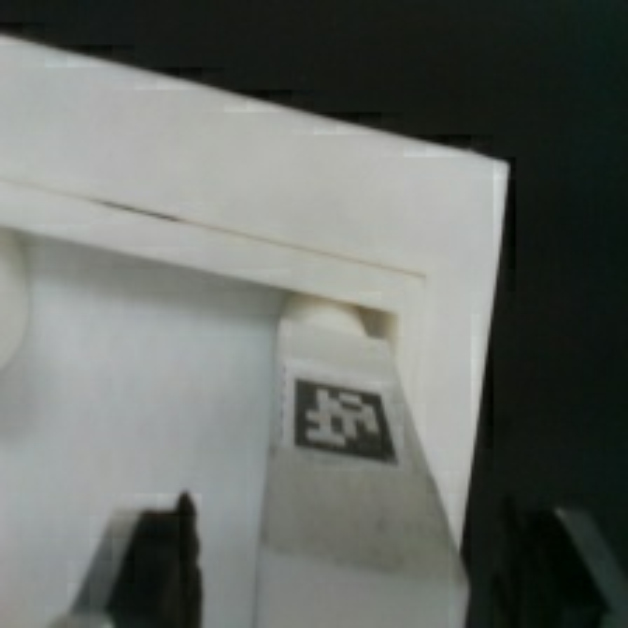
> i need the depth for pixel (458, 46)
About 14.4 centimetres.
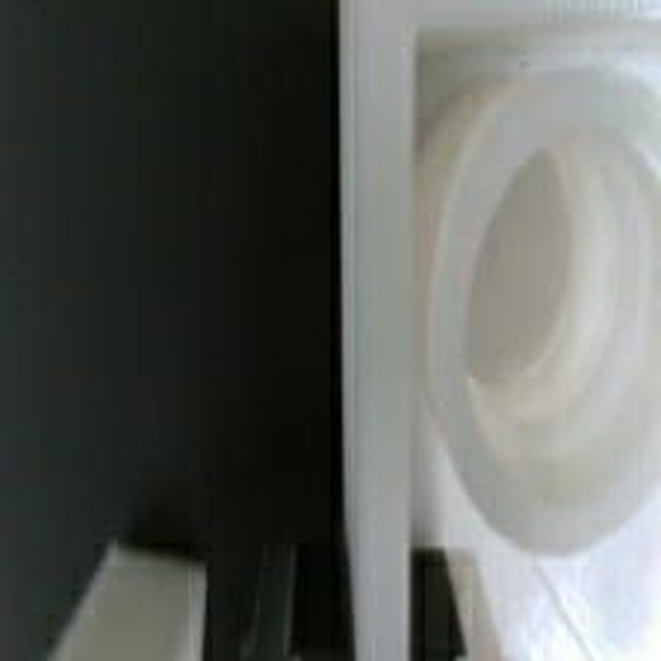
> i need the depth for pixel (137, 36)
About 8.9 centimetres.
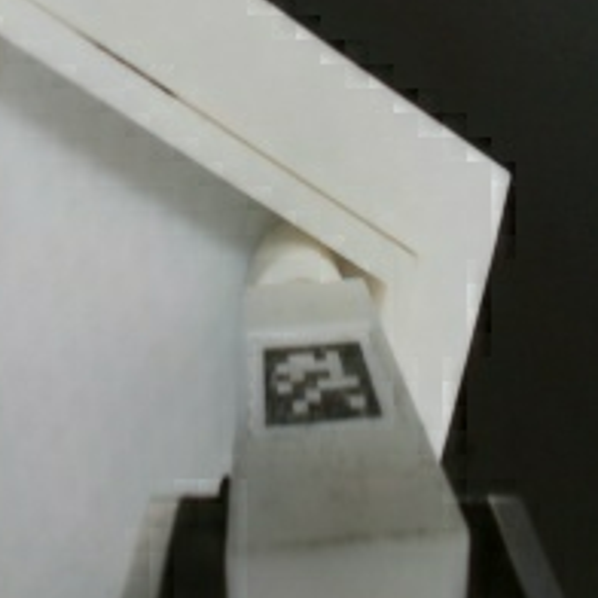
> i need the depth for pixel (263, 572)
About 6.2 centimetres.
